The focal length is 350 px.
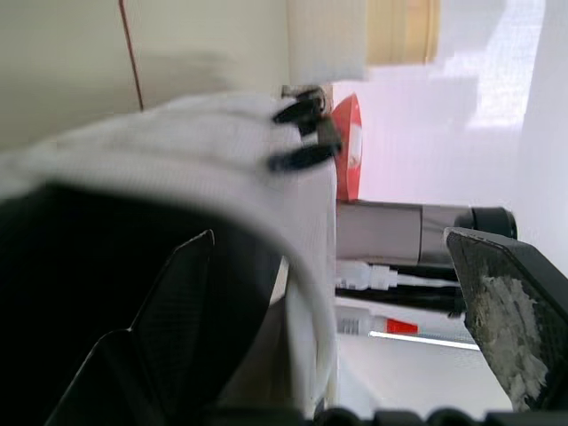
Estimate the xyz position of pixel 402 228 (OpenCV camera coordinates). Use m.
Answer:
(0.120, 0.015, 0.355)

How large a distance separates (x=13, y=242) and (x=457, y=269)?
10.7 cm

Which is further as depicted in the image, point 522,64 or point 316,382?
point 522,64

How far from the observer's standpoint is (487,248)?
0.08 meters

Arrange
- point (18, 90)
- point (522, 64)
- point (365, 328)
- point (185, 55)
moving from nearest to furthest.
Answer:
point (18, 90) → point (185, 55) → point (365, 328) → point (522, 64)

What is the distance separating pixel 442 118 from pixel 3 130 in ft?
2.07

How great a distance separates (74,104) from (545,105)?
0.67m

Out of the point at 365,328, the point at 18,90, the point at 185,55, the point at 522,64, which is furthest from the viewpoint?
the point at 522,64

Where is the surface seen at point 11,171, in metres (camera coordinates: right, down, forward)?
(-0.057, -0.009, 0.071)

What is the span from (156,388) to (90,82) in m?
0.09

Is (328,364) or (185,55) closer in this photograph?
(328,364)

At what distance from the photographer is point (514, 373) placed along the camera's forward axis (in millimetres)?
70

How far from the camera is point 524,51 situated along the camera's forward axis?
0.53m

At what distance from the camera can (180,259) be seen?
76mm

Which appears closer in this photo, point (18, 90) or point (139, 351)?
point (139, 351)

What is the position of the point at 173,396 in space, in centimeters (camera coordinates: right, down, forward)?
(-2.4, 3.9, 7.5)

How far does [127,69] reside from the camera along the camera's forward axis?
120 mm

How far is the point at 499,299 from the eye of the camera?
0.247 ft

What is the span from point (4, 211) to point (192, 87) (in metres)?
0.11

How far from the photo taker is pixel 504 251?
7.5 cm

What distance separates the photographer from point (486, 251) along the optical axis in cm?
8.2

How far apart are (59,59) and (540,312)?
0.421ft

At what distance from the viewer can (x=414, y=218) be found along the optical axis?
14.10 inches
